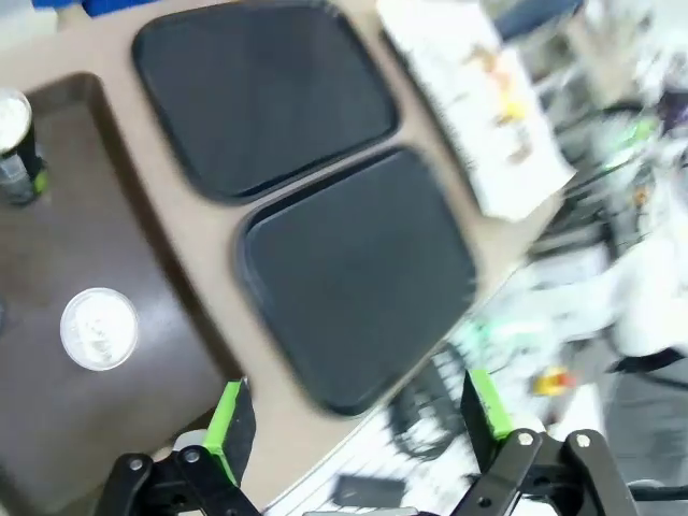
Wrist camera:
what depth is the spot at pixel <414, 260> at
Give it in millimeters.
~530 mm
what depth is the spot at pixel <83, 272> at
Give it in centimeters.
~30.1 cm
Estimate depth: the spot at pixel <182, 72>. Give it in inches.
~15.2 in
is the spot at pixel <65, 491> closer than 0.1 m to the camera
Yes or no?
no
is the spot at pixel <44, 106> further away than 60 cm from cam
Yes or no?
no
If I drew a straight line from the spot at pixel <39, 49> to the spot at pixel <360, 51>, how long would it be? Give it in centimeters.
~46.0 cm
